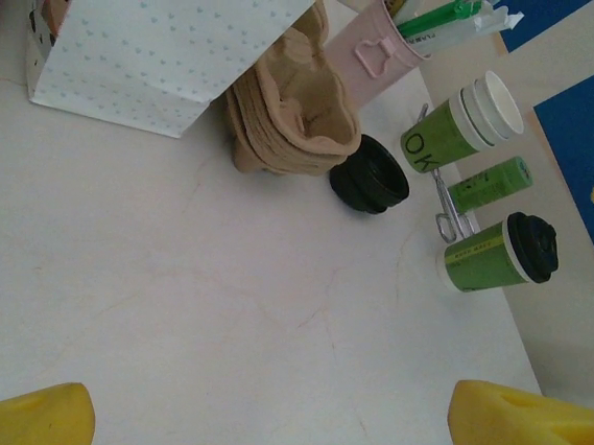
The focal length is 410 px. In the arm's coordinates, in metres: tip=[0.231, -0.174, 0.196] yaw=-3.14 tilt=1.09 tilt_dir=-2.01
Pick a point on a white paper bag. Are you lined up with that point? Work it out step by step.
White paper bag: pixel (143, 63)
Where the gripper would land if it went straight down: (57, 436)
Gap right in the image ≈ -0.014 m, after correcting for the viewing angle (in raw pixels, the point is right of the landing spot)
Gap up in the image ≈ 0.212 m
Image right, in the arm's axes = (cos(yaw), sin(yaw)) = (cos(-3.14), sin(-3.14)) = (-1.000, -0.002)
Image up, in the arm's axes = (-sin(yaw), cos(yaw)) = (0.002, -1.000)
Move = gap right × image right + gap up × image up = -0.014 × (-1.000, -0.002) + 0.212 × (0.002, -1.000) = (0.014, -0.212) m
Target = tip + move = (0.231, -0.174) + (0.014, -0.212) = (0.245, -0.386) m
Length of the move = √(0.014² + (-0.212)²) = 0.212 m
Lined up (within 0.02 m)? 0.212 ≥ 0.02, so no
